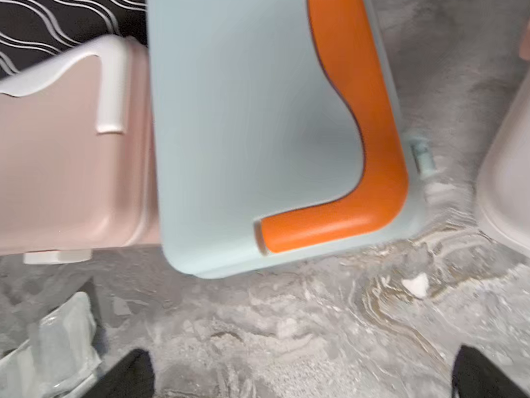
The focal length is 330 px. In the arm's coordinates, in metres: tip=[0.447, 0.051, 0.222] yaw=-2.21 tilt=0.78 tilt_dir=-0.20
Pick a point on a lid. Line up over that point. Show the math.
Lid: at (53, 191)
Going straight down, the gripper lands at: (404, 299)
Error right in the image ≈ -0.229 m
Error up in the image ≈ 0.075 m
Image right, in the arm's axes = (cos(yaw), sin(yaw)) = (cos(-2.21), sin(-2.21)) = (-0.597, -0.803)
Image up, in the arm's axes = (-sin(yaw), cos(yaw)) = (0.803, -0.597)
Move = error right × image right + error up × image up = -0.229 × (-0.597, -0.803) + 0.075 × (0.803, -0.597) = (0.197, 0.139) m
Target = tip + move = (0.447, 0.051) + (0.197, 0.139) = (0.644, 0.190) m
Length of the move = √(0.197² + 0.139²) = 0.241 m
Lined up before moving (within 0.02 m)? 0.241 ≥ 0.02, so no
